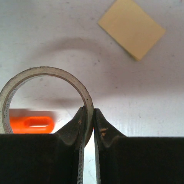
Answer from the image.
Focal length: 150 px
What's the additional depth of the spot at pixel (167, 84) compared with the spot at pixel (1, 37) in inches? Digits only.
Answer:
1.3
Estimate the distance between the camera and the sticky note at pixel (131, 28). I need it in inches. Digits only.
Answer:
8.0
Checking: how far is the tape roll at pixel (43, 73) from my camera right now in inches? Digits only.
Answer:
5.6
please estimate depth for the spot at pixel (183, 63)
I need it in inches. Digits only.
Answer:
8.7
